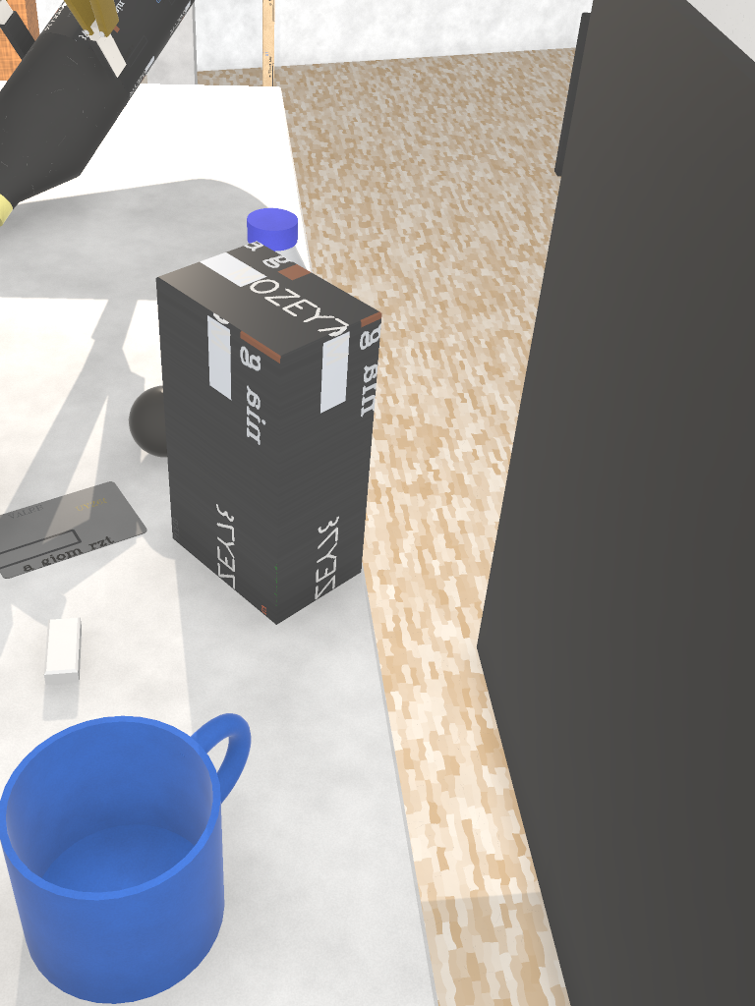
Input: Estimate, in the real 3D scene, the distance from the spot at pixel 292,589 to the box seen at 267,423. Report lengths in cm. Number only.
Output: 11.1
Input: In this picture, how far from the camera is the card seen at 65,529? Report lengths in cm. Number only.
Output: 66.1
Input: Camera-to-block seen at 63,650 range? Report lengths in cm. Number only.
Output: 57.6
Input: How far apart, point to point, are the card seen at 65,529 and the mug seen at 116,838? Report lengths in cm. Number only.
Output: 21.9
Input: How far back from the lens is the spot at pixel 590,819? Report lengths in cm. Number only.
Output: 132.7
